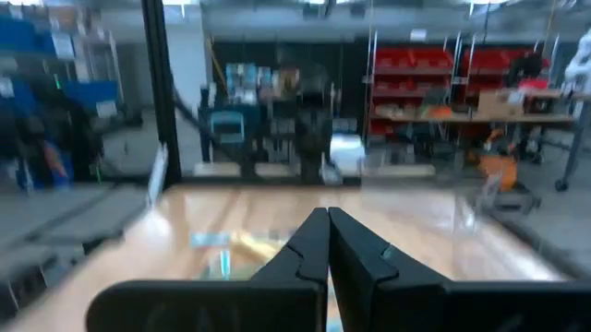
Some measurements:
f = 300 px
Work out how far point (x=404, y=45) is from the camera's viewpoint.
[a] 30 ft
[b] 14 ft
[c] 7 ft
b
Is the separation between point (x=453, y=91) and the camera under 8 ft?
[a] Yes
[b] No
b
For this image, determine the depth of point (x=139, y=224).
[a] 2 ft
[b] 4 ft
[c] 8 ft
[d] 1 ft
a
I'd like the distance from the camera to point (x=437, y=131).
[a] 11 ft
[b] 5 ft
a
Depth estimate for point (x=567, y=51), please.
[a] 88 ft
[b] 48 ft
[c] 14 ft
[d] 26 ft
c
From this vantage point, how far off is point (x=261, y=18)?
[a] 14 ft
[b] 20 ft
a
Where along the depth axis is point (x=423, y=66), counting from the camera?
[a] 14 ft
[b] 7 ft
a
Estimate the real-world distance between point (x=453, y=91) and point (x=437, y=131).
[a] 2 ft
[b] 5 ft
b
